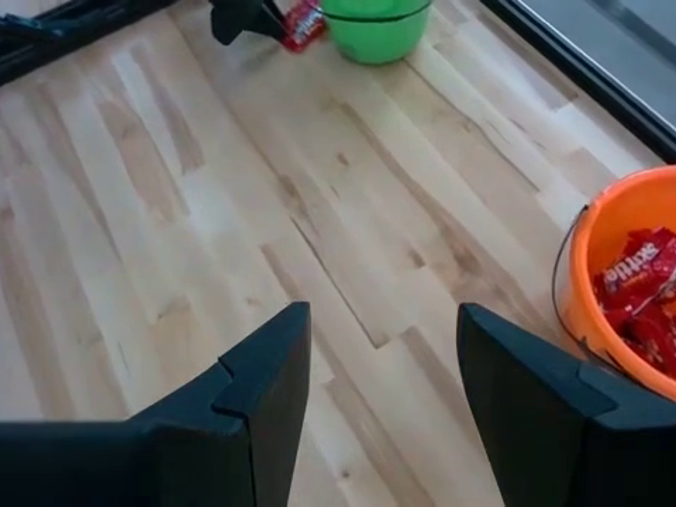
| point x=34, y=27 depth (from camera) (centimetres) | 59.2 |
| point x=403, y=203 z distance from camera (centimetres) | 48.0 |
| the green bucket located at x=378, y=26 depth value (centimetres) | 48.3 |
